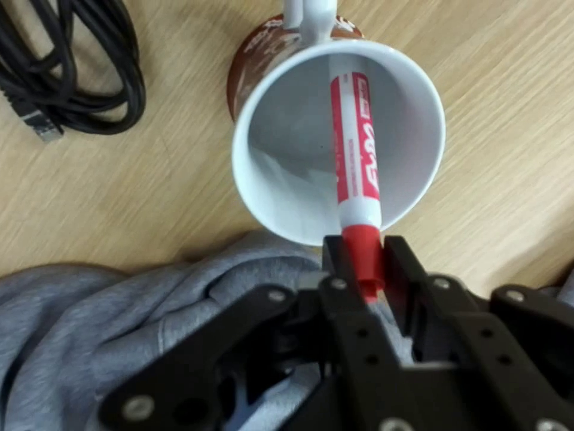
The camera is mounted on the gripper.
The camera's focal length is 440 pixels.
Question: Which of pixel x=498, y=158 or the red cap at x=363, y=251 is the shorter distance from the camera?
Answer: the red cap at x=363, y=251

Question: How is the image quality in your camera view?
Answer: Well lit but slightly blurry

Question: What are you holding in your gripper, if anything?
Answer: A red and white Expo marker

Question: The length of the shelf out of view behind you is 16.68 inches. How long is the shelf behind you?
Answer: The shelf behind me is 16.68 inches long.

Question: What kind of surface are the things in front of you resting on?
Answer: A light wood-grain surface

